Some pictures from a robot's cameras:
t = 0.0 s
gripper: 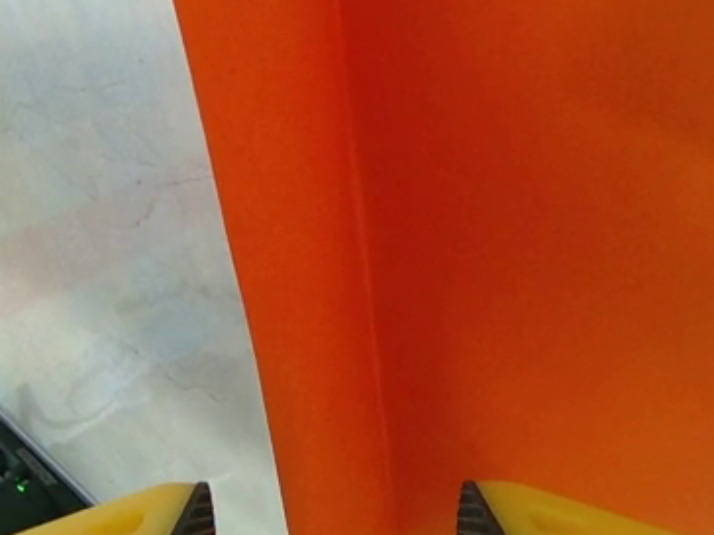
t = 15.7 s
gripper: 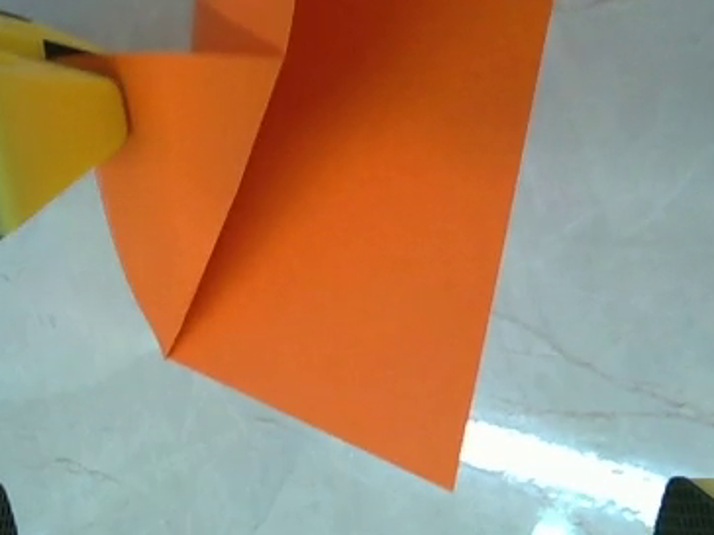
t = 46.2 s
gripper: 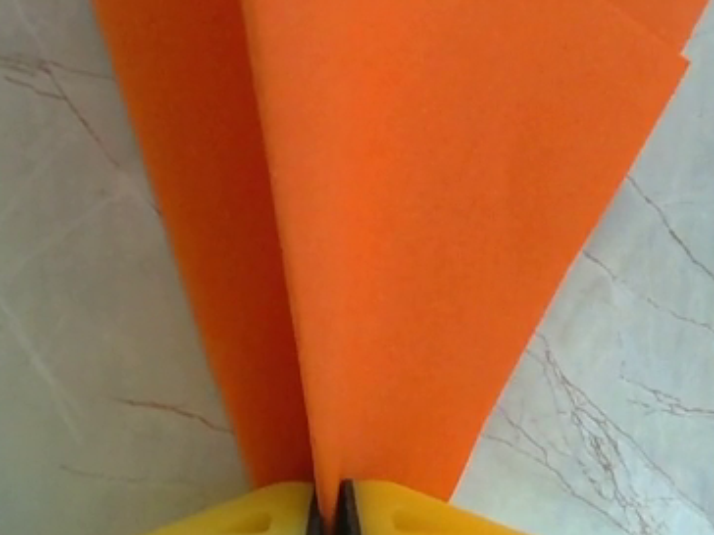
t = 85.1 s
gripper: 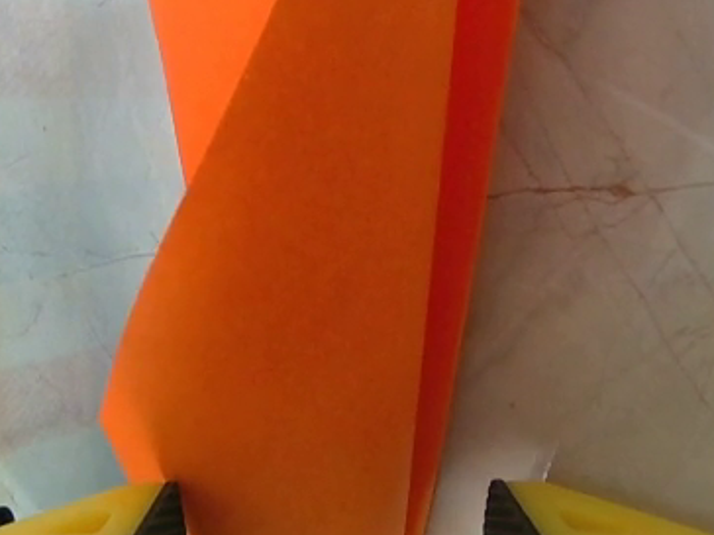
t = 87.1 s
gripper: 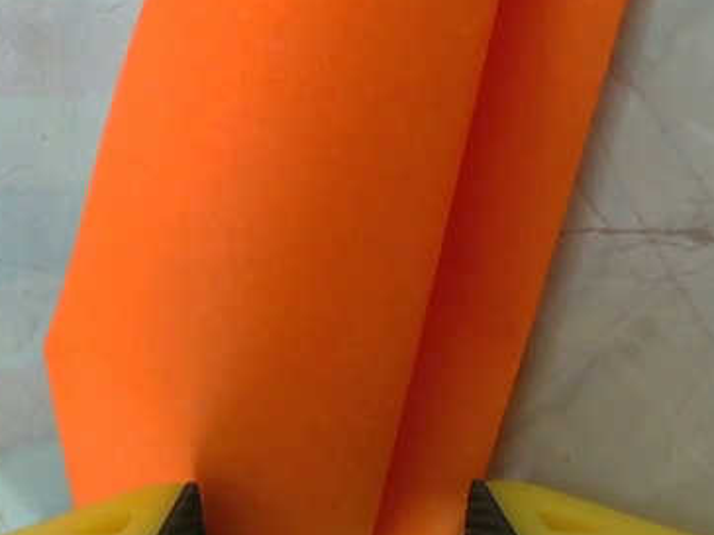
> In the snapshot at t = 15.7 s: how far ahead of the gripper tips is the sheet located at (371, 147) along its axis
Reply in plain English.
10.5 centimetres.
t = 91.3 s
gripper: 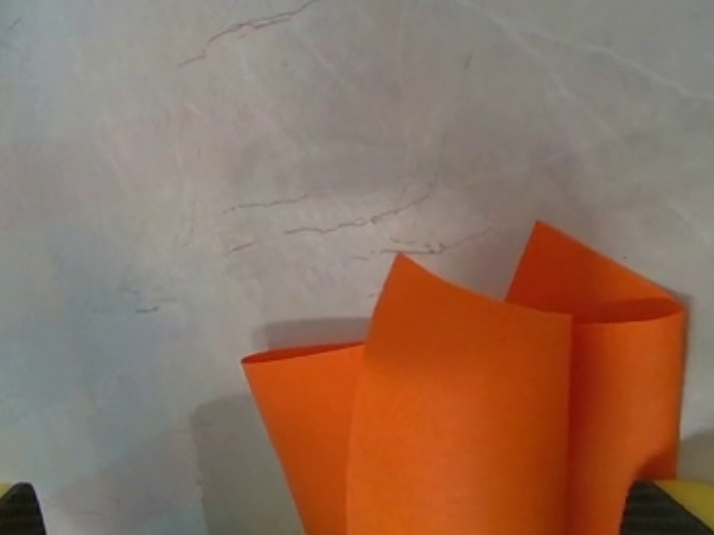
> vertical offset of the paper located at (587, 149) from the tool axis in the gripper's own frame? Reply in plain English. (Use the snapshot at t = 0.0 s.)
Estimate: 2.7 centimetres up.
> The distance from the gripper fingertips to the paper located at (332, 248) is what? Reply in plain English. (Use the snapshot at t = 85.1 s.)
Estimated at 3.6 centimetres.
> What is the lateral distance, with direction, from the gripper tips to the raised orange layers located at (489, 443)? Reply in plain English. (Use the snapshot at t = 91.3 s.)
About 1.6 centimetres to the right.
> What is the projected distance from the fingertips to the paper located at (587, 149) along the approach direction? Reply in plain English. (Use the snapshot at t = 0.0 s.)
5.5 centimetres.
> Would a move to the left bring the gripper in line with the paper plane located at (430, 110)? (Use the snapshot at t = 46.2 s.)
no
